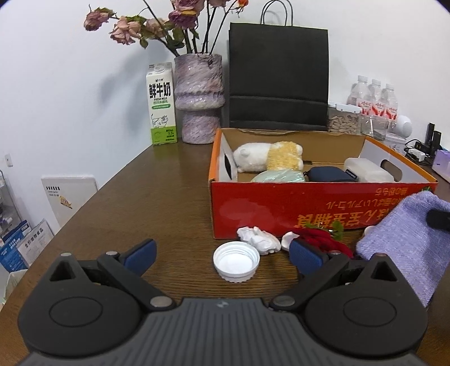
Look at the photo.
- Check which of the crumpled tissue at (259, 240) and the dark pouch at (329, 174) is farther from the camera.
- I'd go with the dark pouch.
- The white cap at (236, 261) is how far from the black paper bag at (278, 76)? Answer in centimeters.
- My estimate is 45.6 centimeters.
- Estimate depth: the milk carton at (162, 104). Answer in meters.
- 0.526 meters, roughly.
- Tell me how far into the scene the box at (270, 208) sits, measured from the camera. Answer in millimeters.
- About 201 millimeters from the camera.
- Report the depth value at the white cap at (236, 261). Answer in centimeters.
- 18.2 centimeters or so.
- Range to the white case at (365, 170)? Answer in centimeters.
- The depth is 28.8 centimeters.
